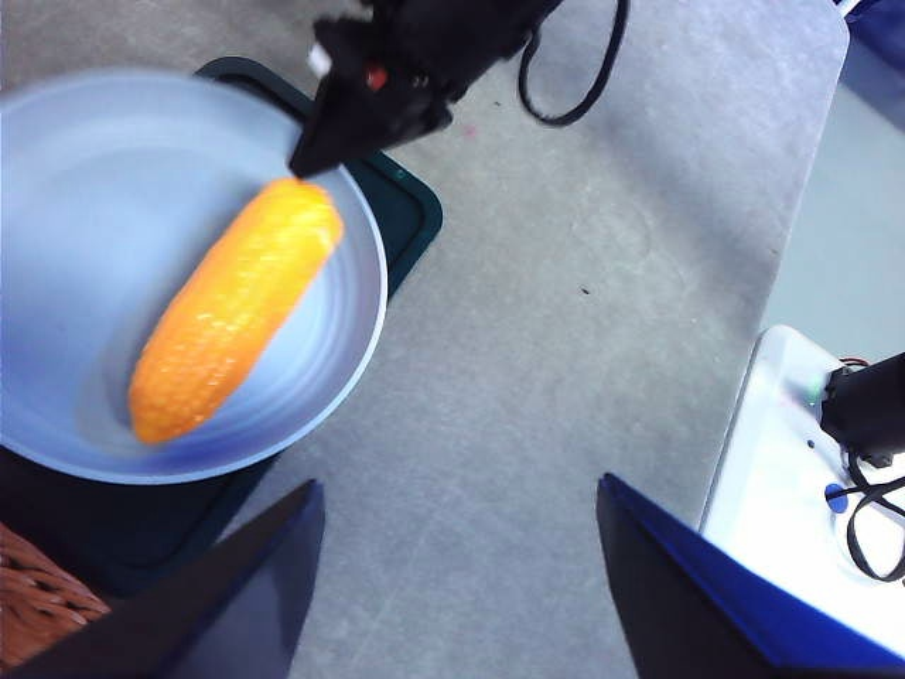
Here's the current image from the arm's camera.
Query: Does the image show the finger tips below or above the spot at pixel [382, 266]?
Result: In the image, the finger tips are below the spot at pixel [382, 266].
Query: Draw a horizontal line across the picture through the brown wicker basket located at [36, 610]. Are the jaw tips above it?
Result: Yes.
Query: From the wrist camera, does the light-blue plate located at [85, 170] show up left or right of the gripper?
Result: In this image, the light-blue plate sits on the gripper's left.
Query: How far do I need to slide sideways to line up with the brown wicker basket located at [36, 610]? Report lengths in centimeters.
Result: The lateral move that lines the hand up with the brown wicker basket is 14.4 centimetres to the left.
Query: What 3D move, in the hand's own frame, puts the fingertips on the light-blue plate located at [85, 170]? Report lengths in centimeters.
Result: The hand-frame displacement from the fingertips to the light-blue plate located at [85, 170] is 19.1 centimetres to the left, 3.7 centimetres up and 22.9 centimetres forward.
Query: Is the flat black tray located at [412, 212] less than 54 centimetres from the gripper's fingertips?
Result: Yes
